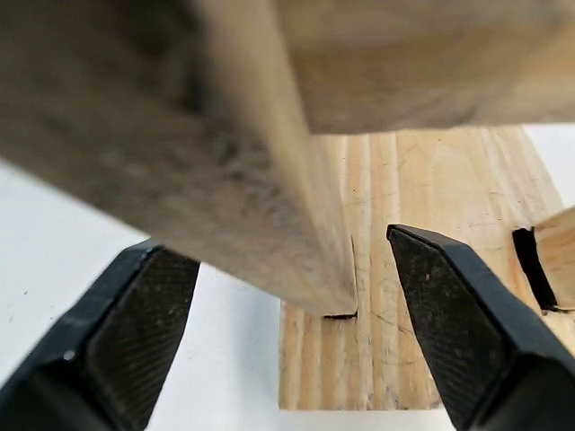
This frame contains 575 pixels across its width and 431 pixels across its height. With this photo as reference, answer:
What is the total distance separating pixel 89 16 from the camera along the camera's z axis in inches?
1.15

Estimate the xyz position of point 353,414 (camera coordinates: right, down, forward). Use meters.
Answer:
(0.026, 0.080, 0.115)

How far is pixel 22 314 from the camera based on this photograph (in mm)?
151

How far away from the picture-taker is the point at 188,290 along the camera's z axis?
0.082 meters

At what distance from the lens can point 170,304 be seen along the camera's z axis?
0.238ft

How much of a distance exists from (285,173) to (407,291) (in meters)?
0.063

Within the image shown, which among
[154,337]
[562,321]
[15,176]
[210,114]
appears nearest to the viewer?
[210,114]

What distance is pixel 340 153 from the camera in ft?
0.530

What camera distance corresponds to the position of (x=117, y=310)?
0.180 ft

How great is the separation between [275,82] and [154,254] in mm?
52

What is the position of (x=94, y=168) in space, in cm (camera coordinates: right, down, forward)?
(-2.7, -0.8, 3.7)

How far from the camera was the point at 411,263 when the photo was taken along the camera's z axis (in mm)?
83

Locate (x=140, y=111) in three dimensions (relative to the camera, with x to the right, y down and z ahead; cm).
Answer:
(-1.7, -1.3, 3.1)

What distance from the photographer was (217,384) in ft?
0.425

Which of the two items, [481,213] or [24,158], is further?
[481,213]

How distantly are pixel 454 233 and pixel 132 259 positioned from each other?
14.0 cm

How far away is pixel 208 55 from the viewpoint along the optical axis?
0.028 m

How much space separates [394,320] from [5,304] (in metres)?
0.212

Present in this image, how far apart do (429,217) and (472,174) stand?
40 mm

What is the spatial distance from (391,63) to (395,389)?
4.60 inches

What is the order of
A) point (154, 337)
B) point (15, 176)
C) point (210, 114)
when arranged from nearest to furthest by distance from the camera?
point (210, 114) < point (154, 337) < point (15, 176)

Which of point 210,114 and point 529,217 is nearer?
point 210,114

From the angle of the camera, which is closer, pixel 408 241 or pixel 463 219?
pixel 408 241
